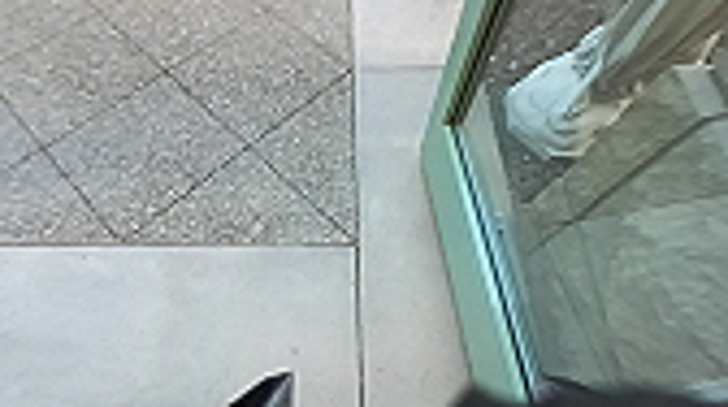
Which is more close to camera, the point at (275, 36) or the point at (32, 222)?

point at (32, 222)

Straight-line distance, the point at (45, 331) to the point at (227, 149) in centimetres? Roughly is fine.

61

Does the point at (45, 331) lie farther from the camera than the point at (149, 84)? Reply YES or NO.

NO

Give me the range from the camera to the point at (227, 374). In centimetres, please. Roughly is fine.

86

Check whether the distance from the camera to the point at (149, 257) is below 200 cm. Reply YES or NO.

YES

